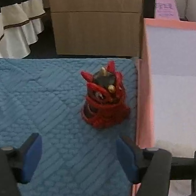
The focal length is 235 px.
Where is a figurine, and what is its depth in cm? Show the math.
Location: (103, 100)
Edge pixels: (85, 99), (125, 90)
Span in pixels = √((125 - 85)² + (99 - 90)²) = 41 px
Physical span ≈ 5.8 cm
Depth = focal length · physical span / span in pixels = 235 · 5.8 / 41 = 33.2 cm
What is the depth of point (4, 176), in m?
0.073
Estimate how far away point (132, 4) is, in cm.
95.1
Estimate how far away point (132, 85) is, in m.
0.412
